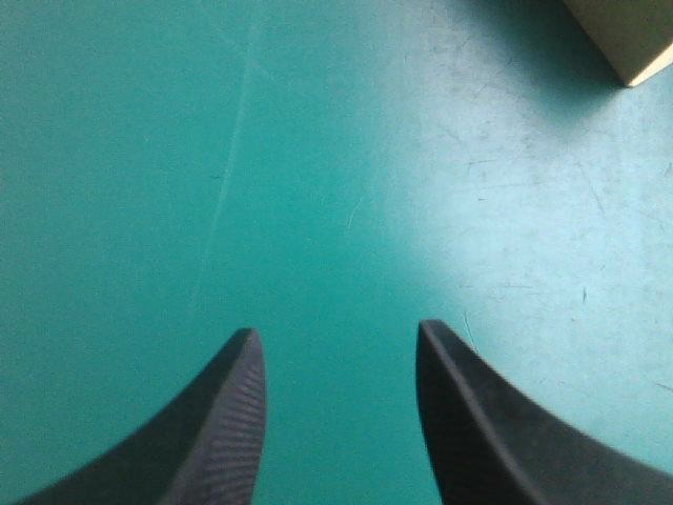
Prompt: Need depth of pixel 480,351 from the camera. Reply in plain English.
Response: The distance between the lens and pixel 480,351 is 24.7 cm.

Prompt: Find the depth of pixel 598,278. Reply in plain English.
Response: Pixel 598,278 sits 24.1 cm from the camera.

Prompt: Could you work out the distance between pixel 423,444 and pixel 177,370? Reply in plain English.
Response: Pixel 423,444 and pixel 177,370 are 12.9 cm apart.

